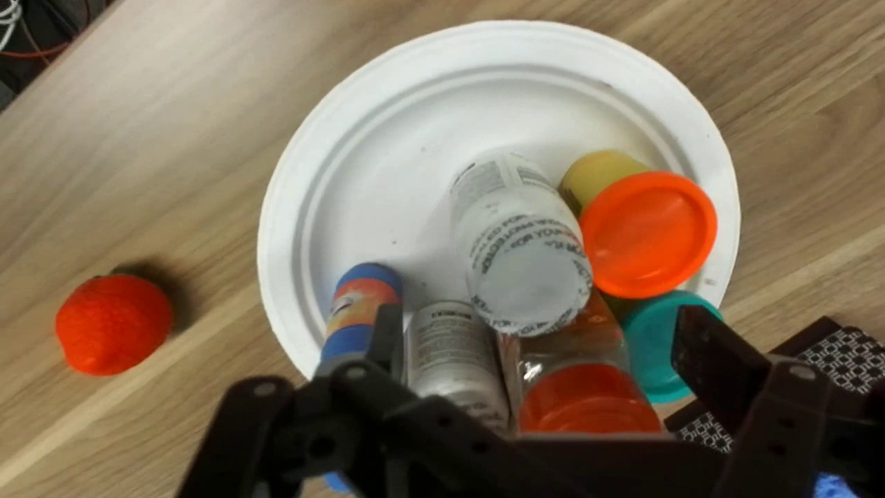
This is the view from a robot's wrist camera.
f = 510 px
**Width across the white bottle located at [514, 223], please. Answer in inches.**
1.6 inches

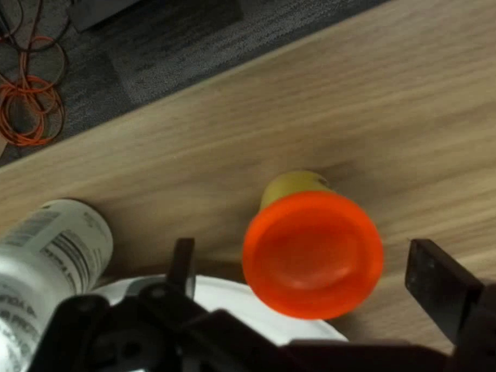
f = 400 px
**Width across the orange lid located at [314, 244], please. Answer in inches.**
2.0 inches

